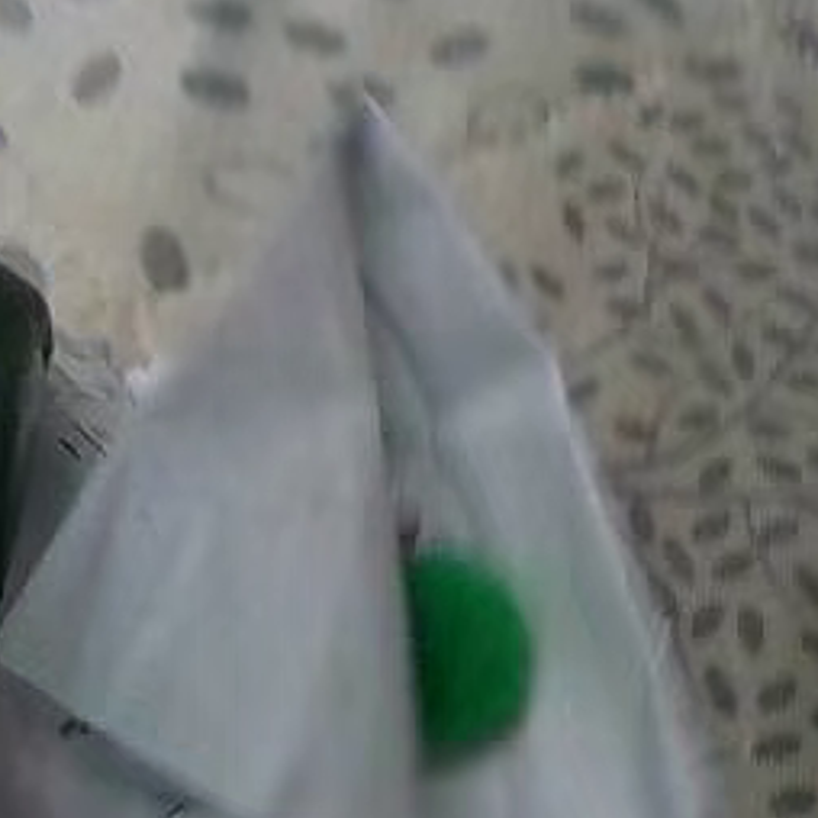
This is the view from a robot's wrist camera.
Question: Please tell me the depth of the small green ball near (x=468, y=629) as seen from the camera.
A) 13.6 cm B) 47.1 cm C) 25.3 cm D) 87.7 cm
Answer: A) 13.6 cm

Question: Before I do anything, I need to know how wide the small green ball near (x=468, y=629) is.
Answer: 1.3 cm

